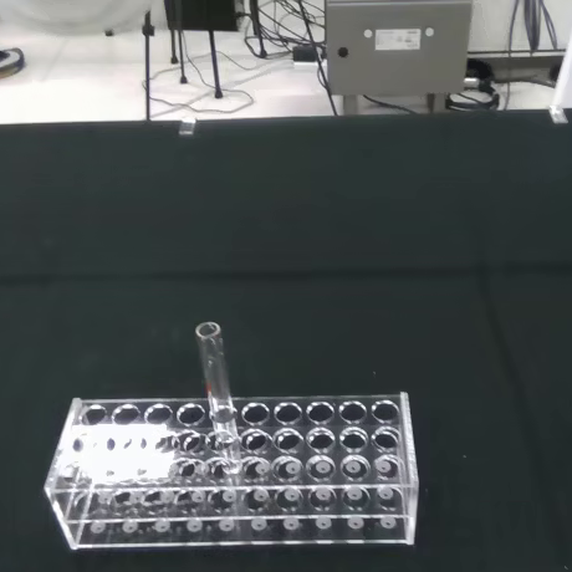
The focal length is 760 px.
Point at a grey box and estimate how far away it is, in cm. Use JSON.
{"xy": [399, 46], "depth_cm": 221.0}
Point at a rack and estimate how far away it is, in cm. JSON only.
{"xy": [240, 471], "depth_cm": 55.3}
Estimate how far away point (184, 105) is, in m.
2.71
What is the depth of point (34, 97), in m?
2.80
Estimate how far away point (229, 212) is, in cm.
88.1
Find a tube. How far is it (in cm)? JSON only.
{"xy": [214, 381], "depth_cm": 52.6}
